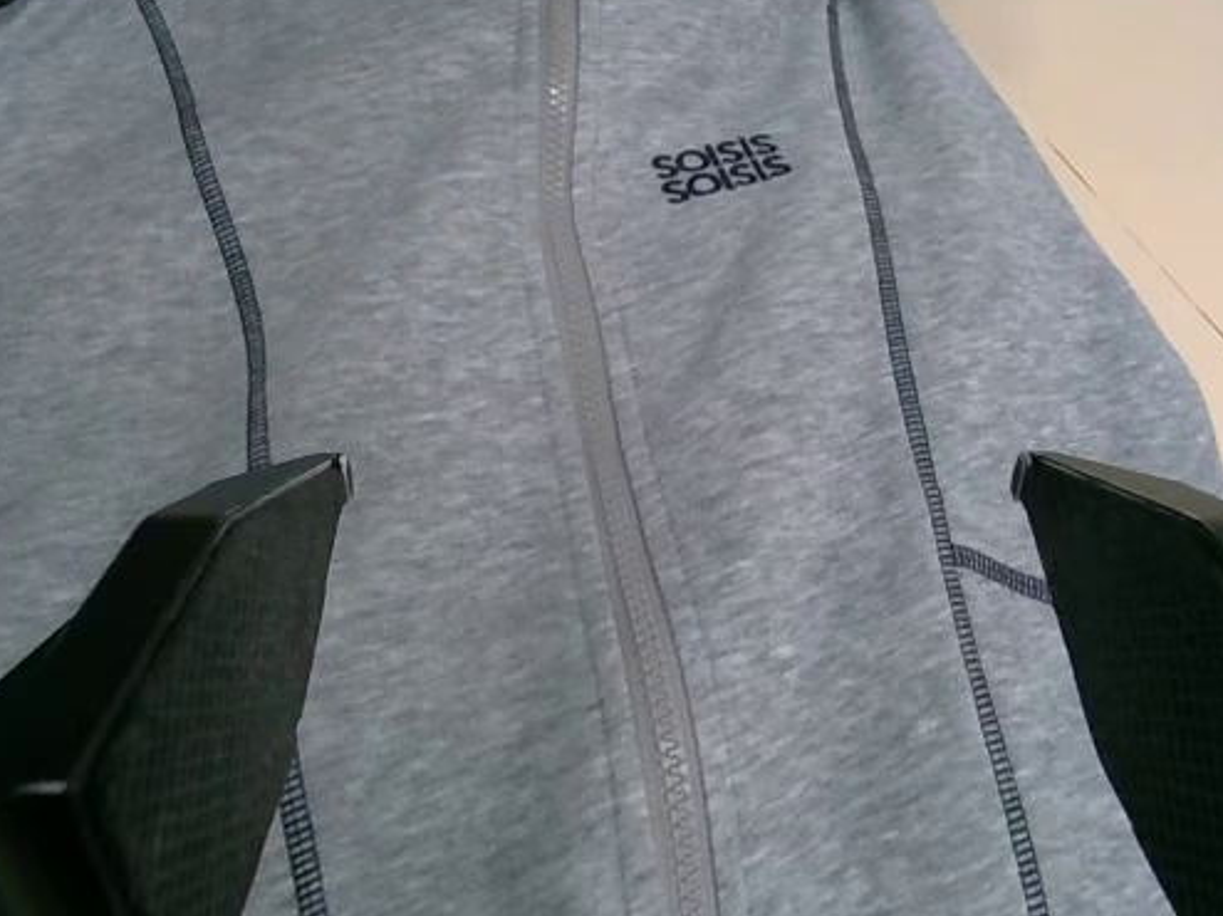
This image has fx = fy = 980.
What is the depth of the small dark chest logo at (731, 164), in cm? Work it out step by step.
Physical size ≈ 4.1 cm
Opposite edges: (658, 181), (781, 153)
Apparent size = √((781 - 658)² + (181 - 153)²) = 126 px
Depth = focal length · physical size / apparent size = 980 · 4.1 / 126 = 31.9 cm
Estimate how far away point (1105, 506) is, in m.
0.09
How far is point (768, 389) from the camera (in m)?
0.26
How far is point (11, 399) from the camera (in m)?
0.25
